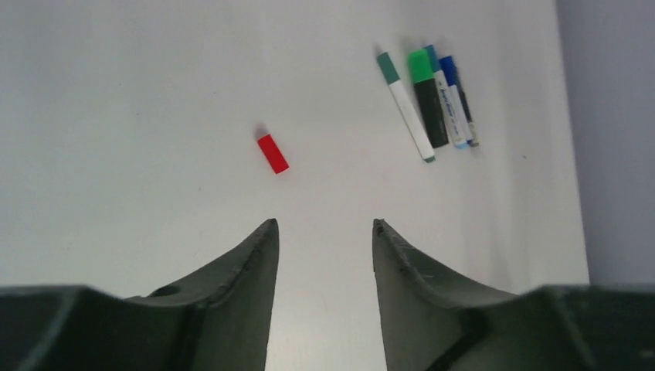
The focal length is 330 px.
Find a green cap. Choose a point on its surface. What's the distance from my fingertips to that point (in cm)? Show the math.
Where the fingertips would meet: at (325, 226), depth ~ 14.9 cm
Green cap: at (417, 59), depth ~ 34.7 cm
Ahead = object depth - fingertip depth = 34.7 - 14.9 = 19.8 cm
Right of the fingertips ~ 9.4 cm
Down from the fingertips ~ -15.1 cm
Distance = sqrt(ahead**2 + right**2 + down**2) = sqrt(19.8**2 + 9.4**2 + (-15.1)**2) = 26.6 cm
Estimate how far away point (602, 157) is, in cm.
56.8
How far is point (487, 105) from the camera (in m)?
0.43
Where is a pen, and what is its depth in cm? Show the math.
Location: (410, 116)
Opposite edges: (381, 53), (431, 161)
Apparent span = sqrt((431 - 381)**2 + (161 - 53)**2) = 119 px
True span ~ 12.2 cm
Distance from the camera = focal length * true span / apparent span = 330 * 12.2 / 119 = 33.8 cm
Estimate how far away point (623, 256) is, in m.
0.56
